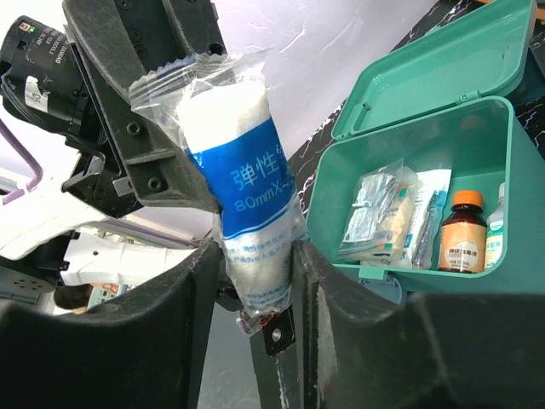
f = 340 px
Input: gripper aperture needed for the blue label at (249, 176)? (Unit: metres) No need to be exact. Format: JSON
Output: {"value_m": 0.03}
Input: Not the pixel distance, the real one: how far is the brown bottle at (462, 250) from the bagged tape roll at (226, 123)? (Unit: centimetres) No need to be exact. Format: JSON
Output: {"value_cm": 31}
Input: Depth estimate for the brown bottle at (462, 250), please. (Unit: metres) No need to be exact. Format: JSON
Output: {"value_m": 0.33}
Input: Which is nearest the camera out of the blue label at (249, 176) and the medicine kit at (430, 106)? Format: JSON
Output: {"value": "blue label"}
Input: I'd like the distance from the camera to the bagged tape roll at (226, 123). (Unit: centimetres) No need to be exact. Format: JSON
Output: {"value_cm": 11}
